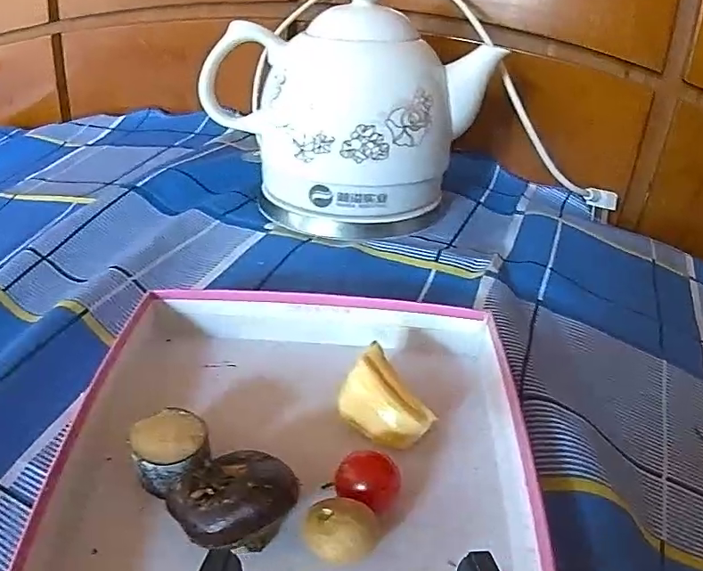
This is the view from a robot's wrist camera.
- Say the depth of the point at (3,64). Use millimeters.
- The point at (3,64) sits about 723 mm away.
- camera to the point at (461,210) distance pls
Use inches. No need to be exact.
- 19 in.
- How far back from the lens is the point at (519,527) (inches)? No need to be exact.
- Around 8 in.
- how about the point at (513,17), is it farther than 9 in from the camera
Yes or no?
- yes
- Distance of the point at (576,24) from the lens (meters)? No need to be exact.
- Looks like 0.46 m.
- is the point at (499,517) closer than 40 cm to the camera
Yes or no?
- yes
